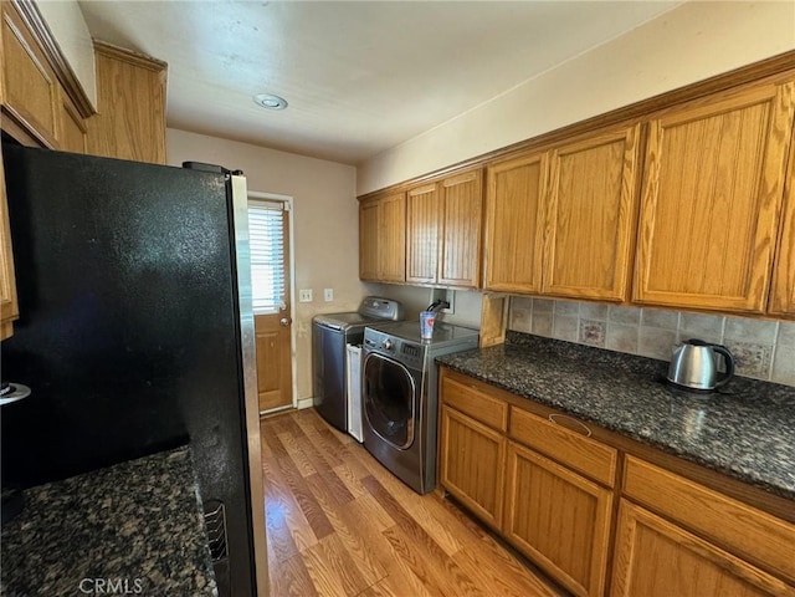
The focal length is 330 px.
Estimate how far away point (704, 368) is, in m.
1.41
